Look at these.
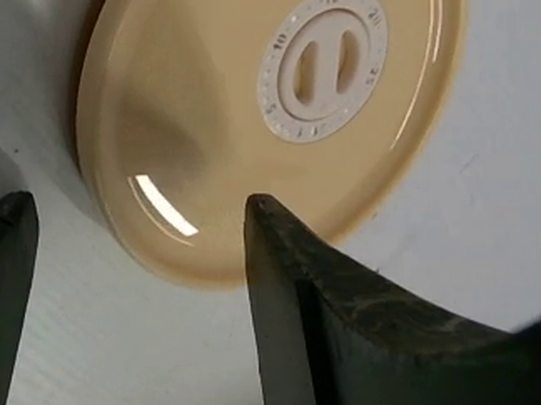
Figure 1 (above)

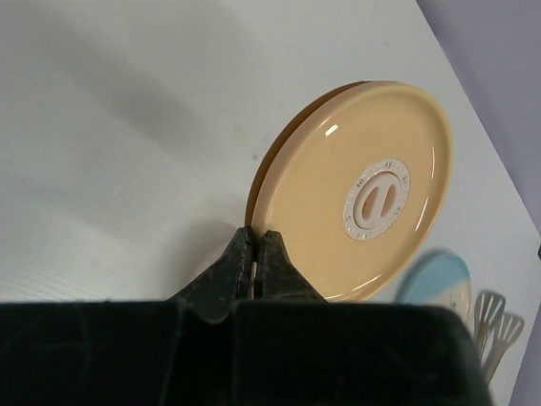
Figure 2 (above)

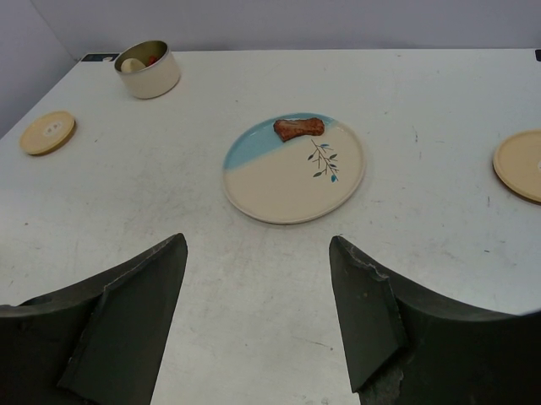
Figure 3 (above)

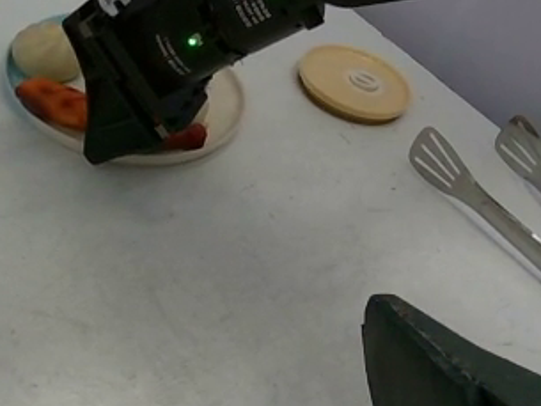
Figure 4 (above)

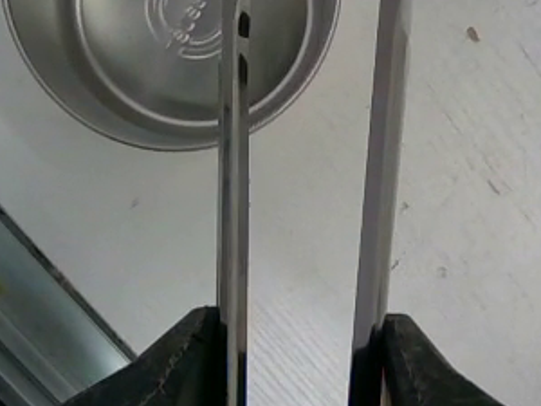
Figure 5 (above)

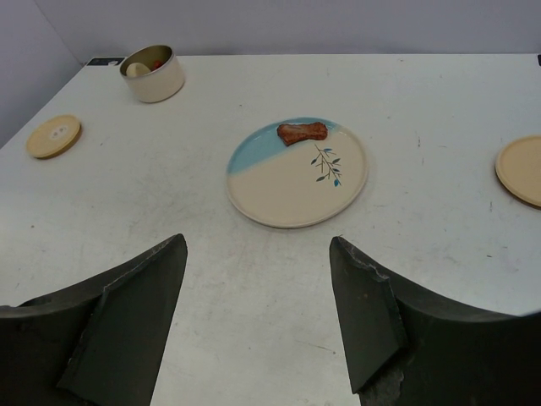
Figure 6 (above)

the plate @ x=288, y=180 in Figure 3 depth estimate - 46.6cm
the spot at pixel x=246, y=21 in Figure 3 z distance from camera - 66.7cm
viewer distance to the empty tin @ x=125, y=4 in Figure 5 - 30.6cm
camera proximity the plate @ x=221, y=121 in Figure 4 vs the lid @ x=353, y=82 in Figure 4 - The plate
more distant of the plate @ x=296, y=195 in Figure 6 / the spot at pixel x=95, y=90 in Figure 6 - The spot at pixel x=95, y=90 in Figure 6
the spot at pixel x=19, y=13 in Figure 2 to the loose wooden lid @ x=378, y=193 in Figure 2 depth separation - 5.3cm
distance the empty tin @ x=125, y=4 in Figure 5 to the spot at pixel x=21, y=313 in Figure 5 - 14.8cm
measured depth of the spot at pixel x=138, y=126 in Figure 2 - 28.0cm
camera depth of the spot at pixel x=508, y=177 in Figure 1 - 29.2cm
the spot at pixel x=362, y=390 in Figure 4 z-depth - 44.7cm
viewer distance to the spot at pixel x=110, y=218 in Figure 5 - 32.2cm
